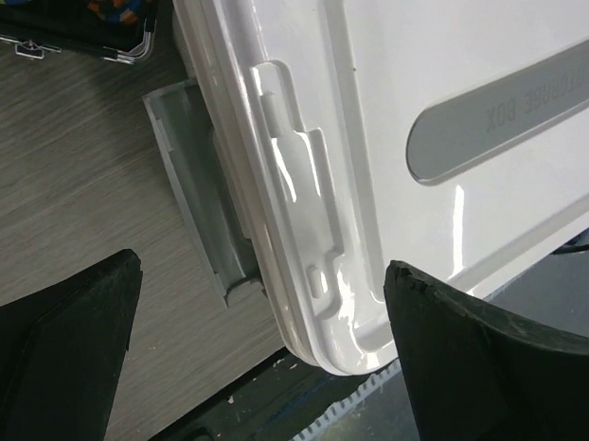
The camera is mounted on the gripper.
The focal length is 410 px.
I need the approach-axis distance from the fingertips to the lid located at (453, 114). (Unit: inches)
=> 2.8
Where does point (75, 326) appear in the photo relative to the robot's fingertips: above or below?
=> below
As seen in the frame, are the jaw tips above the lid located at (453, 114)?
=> no
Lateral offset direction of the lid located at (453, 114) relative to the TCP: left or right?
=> right
